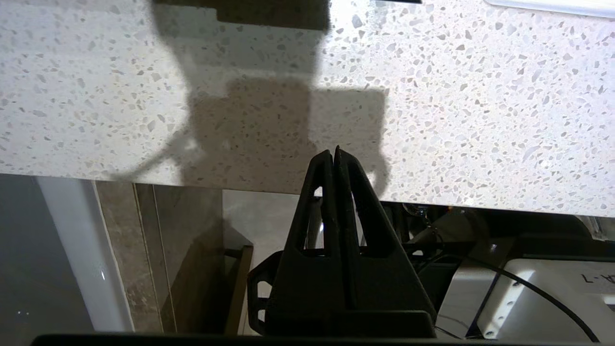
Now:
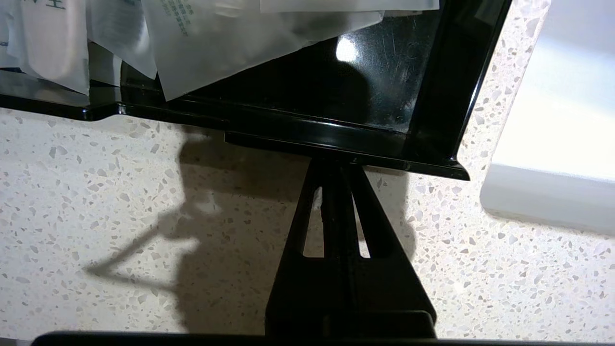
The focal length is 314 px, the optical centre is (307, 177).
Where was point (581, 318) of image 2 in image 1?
[577, 119]
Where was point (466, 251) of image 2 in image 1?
[462, 47]
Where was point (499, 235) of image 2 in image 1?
[497, 25]
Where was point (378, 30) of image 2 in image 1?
out of view
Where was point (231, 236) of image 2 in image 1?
[226, 47]
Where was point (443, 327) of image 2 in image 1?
[441, 136]
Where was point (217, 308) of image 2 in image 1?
[223, 130]
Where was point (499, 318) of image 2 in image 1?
[496, 124]
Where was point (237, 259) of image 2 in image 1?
[235, 73]
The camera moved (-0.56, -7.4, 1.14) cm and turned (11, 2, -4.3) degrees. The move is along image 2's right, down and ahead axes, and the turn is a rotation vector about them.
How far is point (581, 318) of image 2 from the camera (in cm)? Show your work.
In image 1: (577, 119)
Lens distortion: small
With the camera's turn undone = (577, 119) rotated by (-11, -2, 4.3) degrees = (557, 200)
Parallax in y = 200 - 318 = -118 px
Pixels from centre = 200 - 177 = 23 px
Depth = (focal length * move down - pixels from centre * move ahead) / parallax = (314 * (-7.4) - 23 * 1.14) / (-118) = (-2323.6 - 26.22) / (-118) = -2349.82 / (-118) = 19.9 cm
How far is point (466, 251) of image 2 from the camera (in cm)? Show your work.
In image 1: (462, 47)
Lens distortion: small
With the camera's turn undone = (462, 47) rotated by (-11, -2, 4.3) degrees = (447, 125)
Parallax in y = 125 - 251 = -126 px
Pixels from centre = 125 - 177 = -52 px
Depth = (focal length * move down - pixels from centre * move ahead) / parallax = (314 * (-7.4) - (-52) * 1.14) / (-126) = (-2323.6 - (-59.28)) / (-126) = -2264.32 / (-126) = 18.0 cm
